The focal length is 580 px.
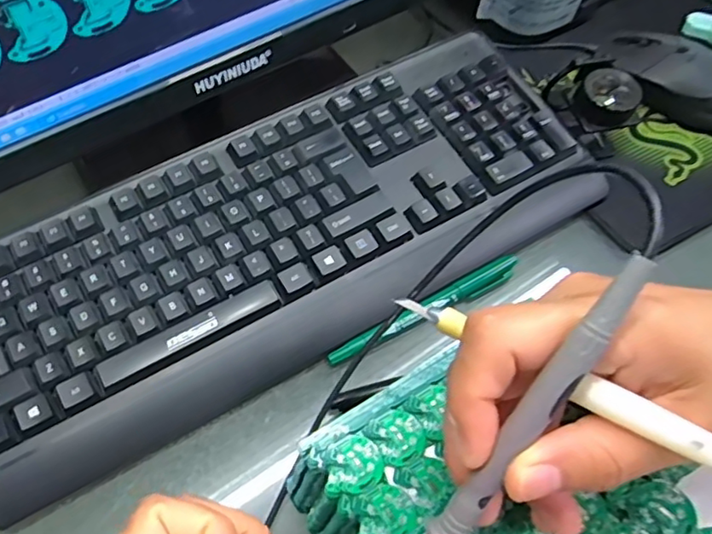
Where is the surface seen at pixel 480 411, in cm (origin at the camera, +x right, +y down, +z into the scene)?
(3.6, 4.4, 18.4)

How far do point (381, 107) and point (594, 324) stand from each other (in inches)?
10.86

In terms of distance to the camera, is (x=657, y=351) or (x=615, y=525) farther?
(x=615, y=525)

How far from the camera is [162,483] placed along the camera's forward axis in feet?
1.02

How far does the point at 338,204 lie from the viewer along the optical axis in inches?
14.94

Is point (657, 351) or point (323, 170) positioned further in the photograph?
point (323, 170)

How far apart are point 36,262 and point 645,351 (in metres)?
0.31

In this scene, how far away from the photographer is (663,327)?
18.9cm

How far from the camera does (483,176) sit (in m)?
0.41

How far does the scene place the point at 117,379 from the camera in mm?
309

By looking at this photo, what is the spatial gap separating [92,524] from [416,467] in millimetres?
187

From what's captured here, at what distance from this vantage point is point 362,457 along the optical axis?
239 mm

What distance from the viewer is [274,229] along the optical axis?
0.36m

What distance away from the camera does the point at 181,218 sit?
35.4cm

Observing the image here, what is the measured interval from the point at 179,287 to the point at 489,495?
0.21 meters

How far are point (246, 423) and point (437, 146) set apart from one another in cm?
22.8

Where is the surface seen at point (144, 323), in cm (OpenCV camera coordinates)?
(-12.4, 3.3, 32.3)

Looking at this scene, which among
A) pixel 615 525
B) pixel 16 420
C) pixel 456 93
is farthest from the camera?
pixel 456 93

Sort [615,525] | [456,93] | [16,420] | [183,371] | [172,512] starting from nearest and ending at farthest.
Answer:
1. [172,512]
2. [615,525]
3. [16,420]
4. [183,371]
5. [456,93]

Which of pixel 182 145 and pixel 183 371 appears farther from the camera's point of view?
pixel 182 145

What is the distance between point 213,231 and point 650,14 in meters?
0.44

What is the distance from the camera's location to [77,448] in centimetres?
31.3

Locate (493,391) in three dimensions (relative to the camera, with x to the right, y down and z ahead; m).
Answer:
(0.040, 0.038, 0.184)
